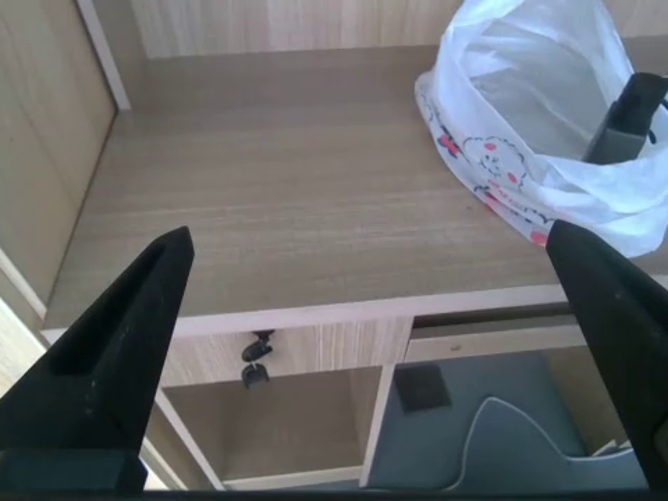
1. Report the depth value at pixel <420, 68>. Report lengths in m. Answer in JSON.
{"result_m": 0.623}
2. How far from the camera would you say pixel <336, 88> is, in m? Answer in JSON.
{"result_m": 0.584}
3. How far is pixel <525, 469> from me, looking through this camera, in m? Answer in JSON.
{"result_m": 0.944}
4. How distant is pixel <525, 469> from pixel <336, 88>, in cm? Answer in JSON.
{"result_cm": 84.8}
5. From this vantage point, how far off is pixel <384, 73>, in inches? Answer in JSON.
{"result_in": 24.1}
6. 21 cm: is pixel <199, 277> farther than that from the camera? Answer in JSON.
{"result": true}
